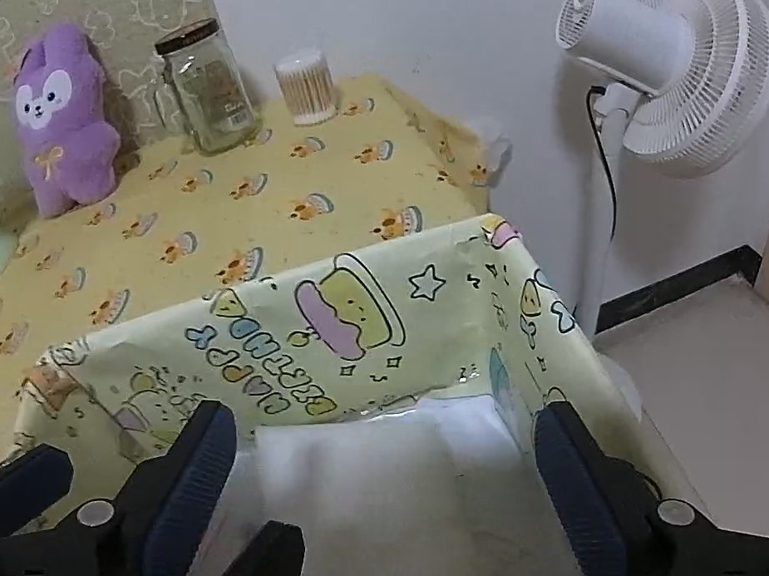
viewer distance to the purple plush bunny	474 mm
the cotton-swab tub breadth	57 mm
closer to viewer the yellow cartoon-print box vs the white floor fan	the yellow cartoon-print box
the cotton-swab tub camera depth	509 mm
